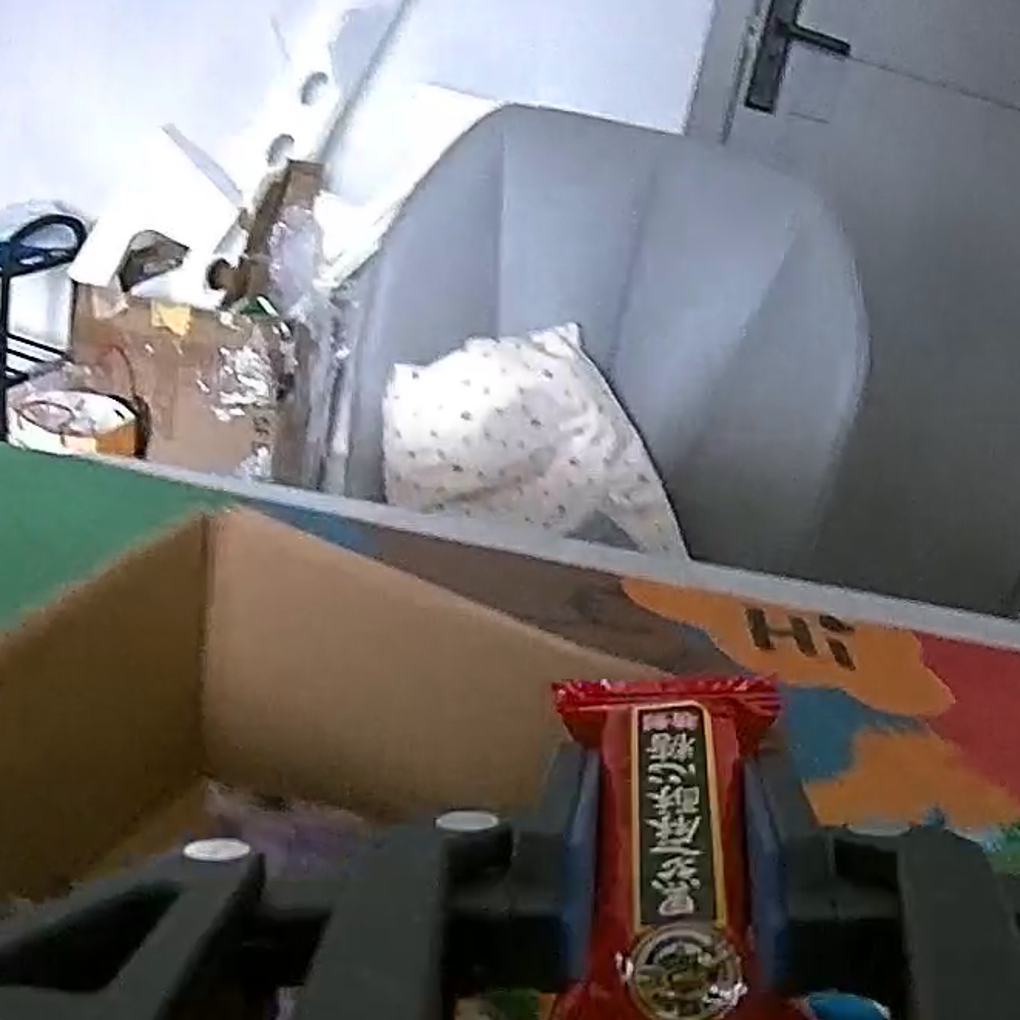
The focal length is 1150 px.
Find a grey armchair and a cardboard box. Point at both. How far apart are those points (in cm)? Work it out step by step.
Grey armchair: pixel (707, 280), depth ~ 111.1 cm
Cardboard box: pixel (236, 650), depth ~ 32.8 cm
Offset across the image ~ 31.1 cm
Depth offset = 111.1 - 32.8 = 78.3 cm
Distance = sqrt(offset across the image**2 + depth offset**2) = sqrt(31.1**2 + 78.3**2) = 84.3 cm
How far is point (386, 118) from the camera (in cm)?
185.8
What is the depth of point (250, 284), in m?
1.754
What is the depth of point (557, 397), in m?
1.031
